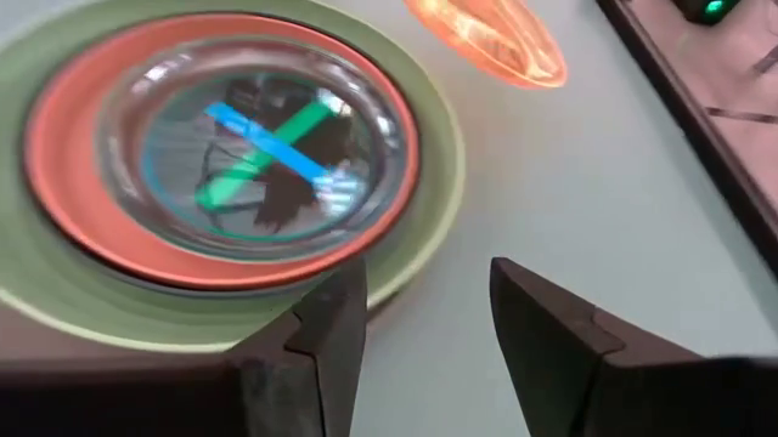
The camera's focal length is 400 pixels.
Looking at this photo, what's the depth of the salmon plate seen at (x=73, y=206)?

About 16.4 centimetres

State whether the salmon plate seen at (x=73, y=206) appears left or right of the gripper.

Left

How far do you have to raise or lower the gripper, in its own frame, to point straight at the salmon plate seen at (x=73, y=206)?

0.3 centimetres up

